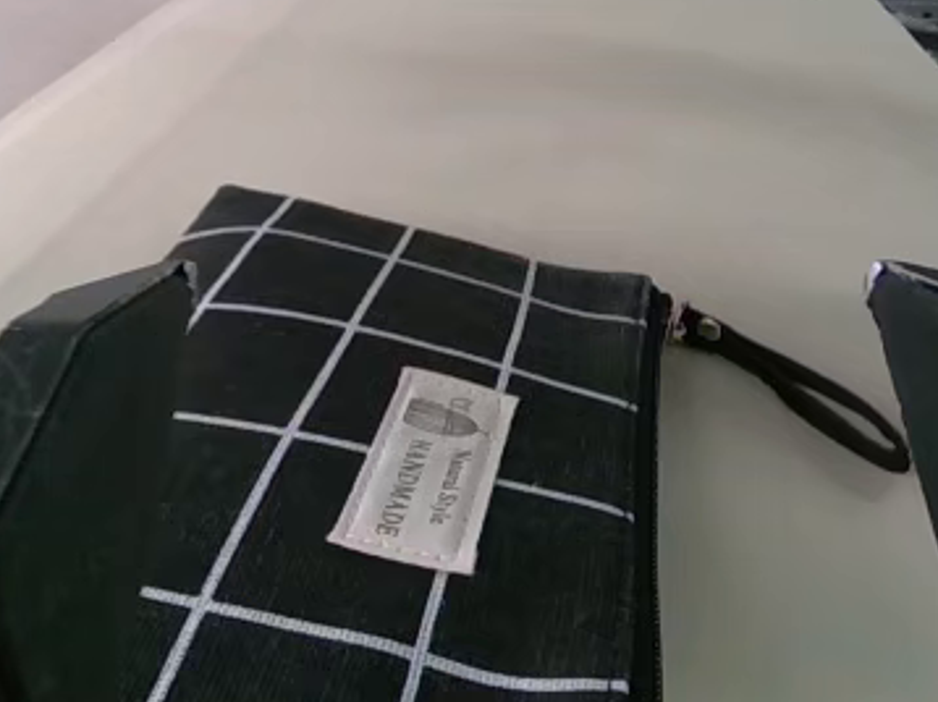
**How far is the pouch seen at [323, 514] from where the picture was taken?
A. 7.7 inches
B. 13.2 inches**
A. 7.7 inches

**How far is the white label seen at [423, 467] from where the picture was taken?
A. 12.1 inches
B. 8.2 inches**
B. 8.2 inches

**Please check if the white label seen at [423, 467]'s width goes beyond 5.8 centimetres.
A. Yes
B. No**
B. No

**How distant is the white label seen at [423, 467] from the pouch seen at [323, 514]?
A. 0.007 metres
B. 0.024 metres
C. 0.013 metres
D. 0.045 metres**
B. 0.024 metres

